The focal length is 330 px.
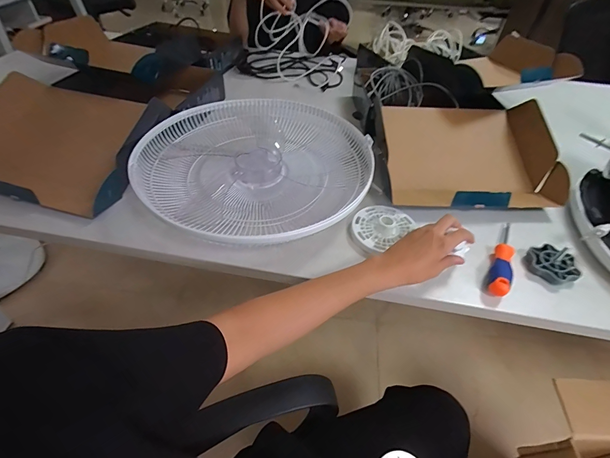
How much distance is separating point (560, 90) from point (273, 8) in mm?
1064

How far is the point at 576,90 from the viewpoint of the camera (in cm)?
117.7

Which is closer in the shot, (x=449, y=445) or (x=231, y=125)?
(x=449, y=445)

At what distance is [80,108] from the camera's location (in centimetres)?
75.5

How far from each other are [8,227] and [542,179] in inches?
40.48

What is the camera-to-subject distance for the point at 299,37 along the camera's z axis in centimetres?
109.3

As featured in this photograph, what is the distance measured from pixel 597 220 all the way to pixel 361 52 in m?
0.891

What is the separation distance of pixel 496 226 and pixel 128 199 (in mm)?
713

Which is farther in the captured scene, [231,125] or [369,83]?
[369,83]

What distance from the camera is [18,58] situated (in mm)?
929

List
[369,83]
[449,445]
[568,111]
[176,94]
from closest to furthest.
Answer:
[449,445], [369,83], [176,94], [568,111]

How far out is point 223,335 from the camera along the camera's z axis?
0.386 m

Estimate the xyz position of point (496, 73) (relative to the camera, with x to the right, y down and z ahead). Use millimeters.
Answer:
(586, -474, 1004)

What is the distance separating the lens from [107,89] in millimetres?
823

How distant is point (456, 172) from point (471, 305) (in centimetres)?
33.8

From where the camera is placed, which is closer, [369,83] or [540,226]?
[540,226]

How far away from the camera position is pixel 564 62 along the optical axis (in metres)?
0.863

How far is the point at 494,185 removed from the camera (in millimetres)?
723

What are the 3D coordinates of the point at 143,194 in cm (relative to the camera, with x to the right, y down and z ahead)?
(-27.8, -6.0, 56.4)

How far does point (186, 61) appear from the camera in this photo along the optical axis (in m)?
0.946

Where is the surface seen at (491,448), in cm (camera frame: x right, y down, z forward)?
(59.8, 70.4, 105.2)

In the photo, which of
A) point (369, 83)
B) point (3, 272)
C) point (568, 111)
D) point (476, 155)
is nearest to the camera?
point (476, 155)

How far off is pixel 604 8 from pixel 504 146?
1.010 metres
